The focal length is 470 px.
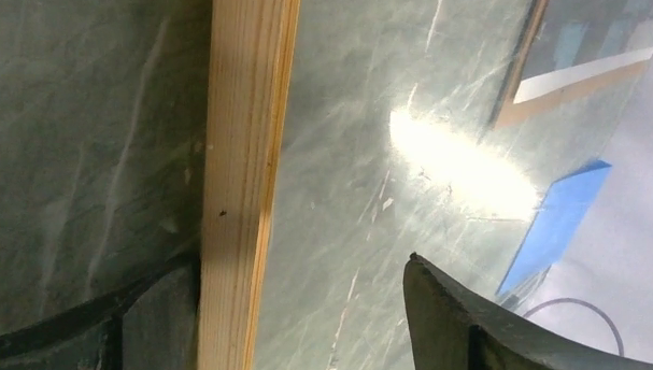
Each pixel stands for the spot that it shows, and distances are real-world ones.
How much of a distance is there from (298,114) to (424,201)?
137 mm

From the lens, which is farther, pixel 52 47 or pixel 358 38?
pixel 358 38

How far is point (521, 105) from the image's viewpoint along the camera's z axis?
0.308 metres

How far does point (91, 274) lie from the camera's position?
0.124m

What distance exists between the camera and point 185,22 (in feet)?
0.369

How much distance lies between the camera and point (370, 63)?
0.570 feet

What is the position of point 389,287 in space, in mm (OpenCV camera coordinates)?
(40, 66, 294)

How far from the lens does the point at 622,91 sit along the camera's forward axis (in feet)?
1.919

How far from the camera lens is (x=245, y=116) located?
0.118 metres

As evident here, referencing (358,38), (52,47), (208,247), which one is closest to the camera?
(52,47)

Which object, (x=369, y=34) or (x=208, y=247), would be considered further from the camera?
(x=369, y=34)

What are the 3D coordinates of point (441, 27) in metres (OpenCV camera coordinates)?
(0.049, -0.066, 0.199)

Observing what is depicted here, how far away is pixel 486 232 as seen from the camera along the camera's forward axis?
40.8cm

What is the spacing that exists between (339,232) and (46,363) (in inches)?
6.15

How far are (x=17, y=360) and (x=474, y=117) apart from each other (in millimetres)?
253

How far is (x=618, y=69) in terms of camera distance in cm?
47.4

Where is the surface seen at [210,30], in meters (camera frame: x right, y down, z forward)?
(-0.029, -0.039, 0.118)

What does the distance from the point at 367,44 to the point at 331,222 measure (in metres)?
0.077

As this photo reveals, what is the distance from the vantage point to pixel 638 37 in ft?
1.550

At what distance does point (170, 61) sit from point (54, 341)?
0.226 ft

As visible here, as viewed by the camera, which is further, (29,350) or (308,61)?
(308,61)

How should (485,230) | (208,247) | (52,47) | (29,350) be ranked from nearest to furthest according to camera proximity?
(29,350) → (52,47) → (208,247) → (485,230)

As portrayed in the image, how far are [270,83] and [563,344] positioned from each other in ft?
0.270
